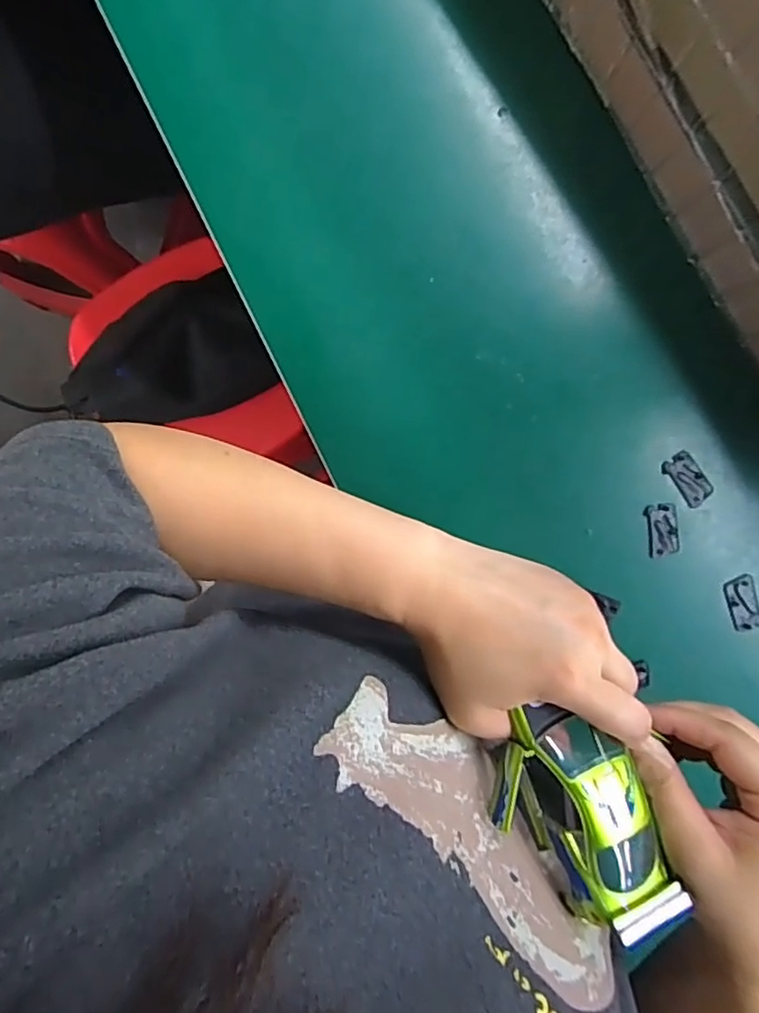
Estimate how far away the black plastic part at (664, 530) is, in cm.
40.1
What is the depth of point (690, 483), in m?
0.394
